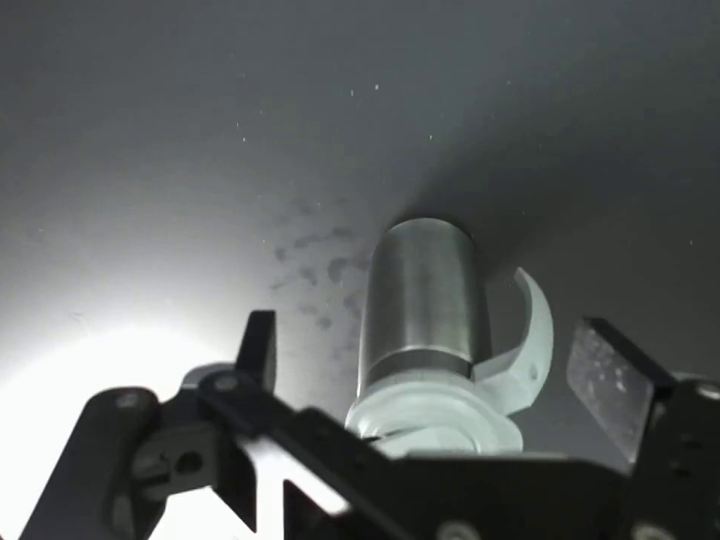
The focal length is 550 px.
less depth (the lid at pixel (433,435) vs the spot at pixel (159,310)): The lid at pixel (433,435).
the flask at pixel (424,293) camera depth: 36.5 centimetres.
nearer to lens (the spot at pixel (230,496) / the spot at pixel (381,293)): The spot at pixel (230,496).
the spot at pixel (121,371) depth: 60.0 centimetres.
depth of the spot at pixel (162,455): 10.8 centimetres.
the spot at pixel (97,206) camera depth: 51.2 centimetres.
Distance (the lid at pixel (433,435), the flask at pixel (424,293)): 10.8 centimetres.
